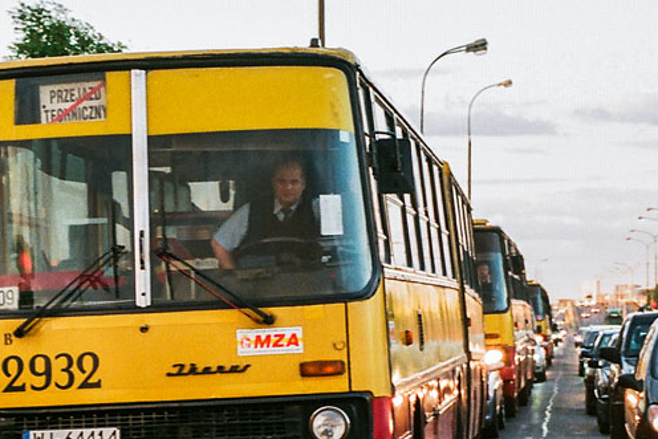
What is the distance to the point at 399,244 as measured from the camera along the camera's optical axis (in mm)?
10617

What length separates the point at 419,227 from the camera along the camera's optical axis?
40.5ft

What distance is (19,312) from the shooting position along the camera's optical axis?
8.80 meters

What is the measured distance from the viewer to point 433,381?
12.0 meters

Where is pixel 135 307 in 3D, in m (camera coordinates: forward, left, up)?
(8.73, 0.97, -0.44)

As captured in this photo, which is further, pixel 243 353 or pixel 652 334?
pixel 652 334

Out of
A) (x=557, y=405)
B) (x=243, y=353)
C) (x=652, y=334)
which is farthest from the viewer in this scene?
(x=557, y=405)

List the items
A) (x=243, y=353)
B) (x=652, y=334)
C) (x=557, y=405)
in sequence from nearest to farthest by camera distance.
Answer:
(x=243, y=353) < (x=652, y=334) < (x=557, y=405)

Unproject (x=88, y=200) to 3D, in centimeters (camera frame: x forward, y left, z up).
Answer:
(886, 122, 9)

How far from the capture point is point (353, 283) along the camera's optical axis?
8833 mm

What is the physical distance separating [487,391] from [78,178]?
1321 cm

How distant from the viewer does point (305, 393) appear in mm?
8659

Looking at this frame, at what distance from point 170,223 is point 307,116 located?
915mm

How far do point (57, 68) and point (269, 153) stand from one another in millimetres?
1202

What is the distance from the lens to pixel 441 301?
13.6 metres

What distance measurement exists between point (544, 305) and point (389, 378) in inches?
2315

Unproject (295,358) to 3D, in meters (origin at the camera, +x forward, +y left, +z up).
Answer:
(8.66, 0.17, -0.70)

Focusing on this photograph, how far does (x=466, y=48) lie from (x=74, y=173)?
34942 mm

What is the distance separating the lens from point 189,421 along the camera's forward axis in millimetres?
8671

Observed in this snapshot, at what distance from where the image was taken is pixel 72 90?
9.07m

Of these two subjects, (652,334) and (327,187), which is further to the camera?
(652,334)

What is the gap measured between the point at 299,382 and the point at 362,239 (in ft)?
2.75

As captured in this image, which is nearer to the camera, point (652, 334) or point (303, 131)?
point (303, 131)
